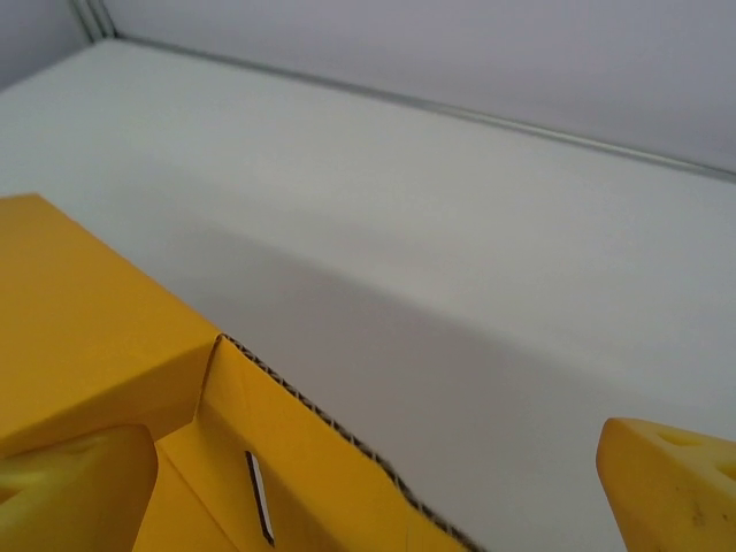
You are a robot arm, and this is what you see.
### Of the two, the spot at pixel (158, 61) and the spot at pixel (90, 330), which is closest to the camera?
Should be the spot at pixel (90, 330).

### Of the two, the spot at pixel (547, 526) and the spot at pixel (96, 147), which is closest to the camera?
Should be the spot at pixel (547, 526).

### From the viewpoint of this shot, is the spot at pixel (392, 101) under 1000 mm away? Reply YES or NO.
YES

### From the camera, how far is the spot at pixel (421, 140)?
The depth is 453 mm.

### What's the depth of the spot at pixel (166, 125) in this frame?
Depth: 483 mm.

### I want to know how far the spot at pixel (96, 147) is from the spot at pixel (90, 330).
approx 450 mm

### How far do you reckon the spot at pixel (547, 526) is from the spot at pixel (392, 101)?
Close to 435 mm.

